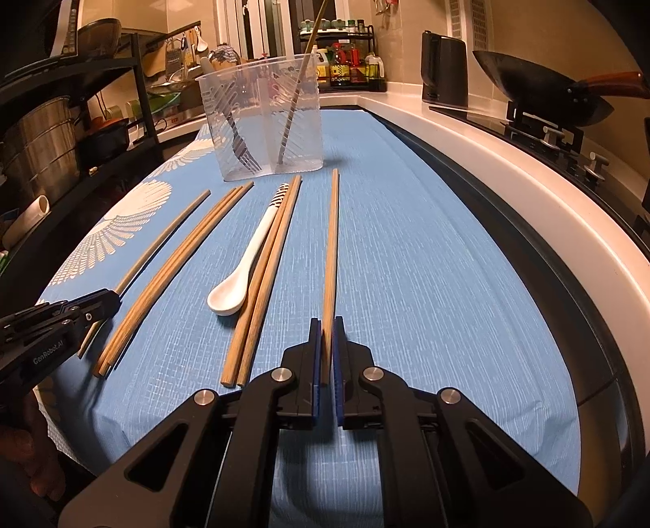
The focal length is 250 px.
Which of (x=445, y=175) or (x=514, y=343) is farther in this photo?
(x=445, y=175)

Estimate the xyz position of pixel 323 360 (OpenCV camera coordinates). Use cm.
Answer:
(-0.1, 4.6, 11.5)

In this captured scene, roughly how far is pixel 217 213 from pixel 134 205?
20.7cm

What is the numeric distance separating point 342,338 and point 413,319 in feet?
0.162

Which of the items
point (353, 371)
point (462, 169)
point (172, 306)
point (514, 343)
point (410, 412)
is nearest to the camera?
point (410, 412)

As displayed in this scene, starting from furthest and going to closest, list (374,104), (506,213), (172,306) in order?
(374,104), (506,213), (172,306)

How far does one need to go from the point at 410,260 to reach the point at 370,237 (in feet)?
0.123

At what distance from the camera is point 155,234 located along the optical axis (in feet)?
0.737

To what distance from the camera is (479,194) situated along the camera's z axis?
0.761ft

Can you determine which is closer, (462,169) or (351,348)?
(351,348)

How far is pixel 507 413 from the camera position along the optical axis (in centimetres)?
8.1

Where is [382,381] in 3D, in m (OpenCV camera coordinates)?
(0.019, 0.038, 0.075)

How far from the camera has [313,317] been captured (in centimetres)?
13.7

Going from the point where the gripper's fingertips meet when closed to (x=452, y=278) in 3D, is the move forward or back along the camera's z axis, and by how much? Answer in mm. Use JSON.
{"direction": "forward", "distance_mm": 22}

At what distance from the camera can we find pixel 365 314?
0.450ft

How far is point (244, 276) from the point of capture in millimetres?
157

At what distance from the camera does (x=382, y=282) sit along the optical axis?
154 mm

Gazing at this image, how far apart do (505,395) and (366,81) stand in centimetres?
137.2

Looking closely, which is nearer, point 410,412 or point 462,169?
point 410,412

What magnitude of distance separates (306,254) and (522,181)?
199 mm

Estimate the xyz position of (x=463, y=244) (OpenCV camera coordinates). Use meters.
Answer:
(0.110, -0.017, 0.175)

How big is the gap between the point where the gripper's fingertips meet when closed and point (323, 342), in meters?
0.006

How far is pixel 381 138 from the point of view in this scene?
0.402 m

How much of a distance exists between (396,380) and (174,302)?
0.488ft

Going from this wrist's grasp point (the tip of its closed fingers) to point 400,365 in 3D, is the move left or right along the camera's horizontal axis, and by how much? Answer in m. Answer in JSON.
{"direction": "right", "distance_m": 0.036}

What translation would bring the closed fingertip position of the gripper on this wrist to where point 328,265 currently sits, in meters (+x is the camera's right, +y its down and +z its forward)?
(0.001, -0.037, 0.039)

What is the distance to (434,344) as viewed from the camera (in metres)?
0.118
